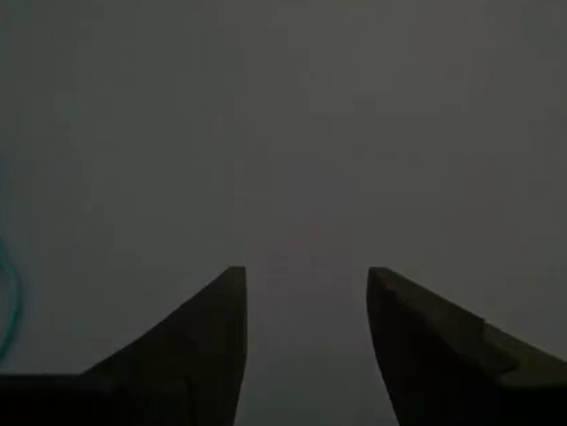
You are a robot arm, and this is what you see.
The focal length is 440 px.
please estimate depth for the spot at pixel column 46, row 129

around 7.8 in

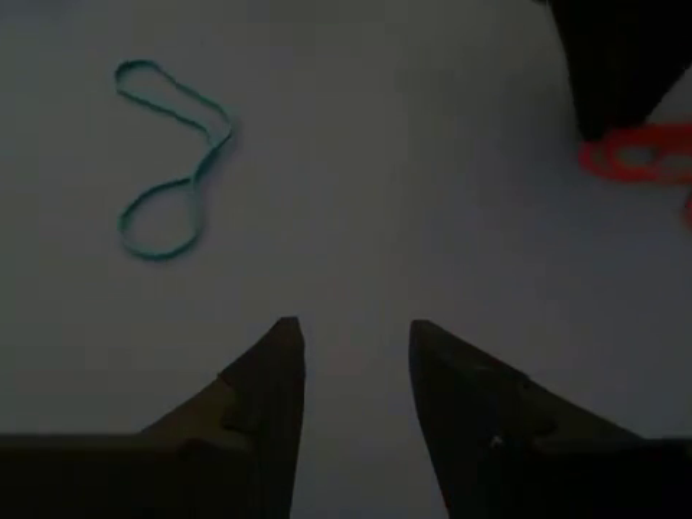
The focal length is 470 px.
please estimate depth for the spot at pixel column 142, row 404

around 6.2 in

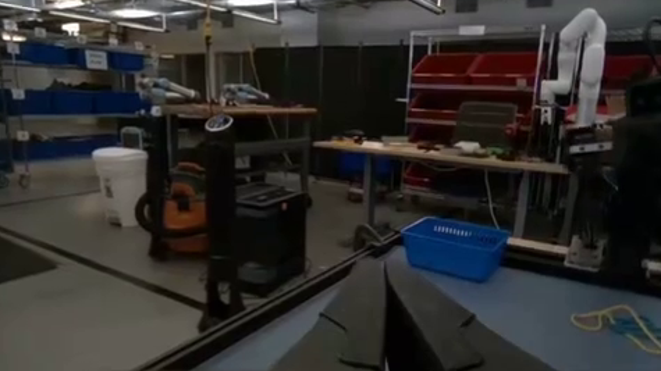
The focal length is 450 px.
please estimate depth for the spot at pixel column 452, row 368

around 2.3 in

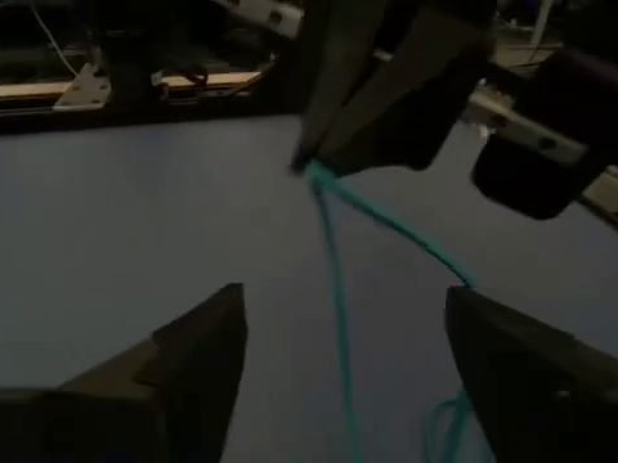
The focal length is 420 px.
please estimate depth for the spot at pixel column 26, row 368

around 8.0 in

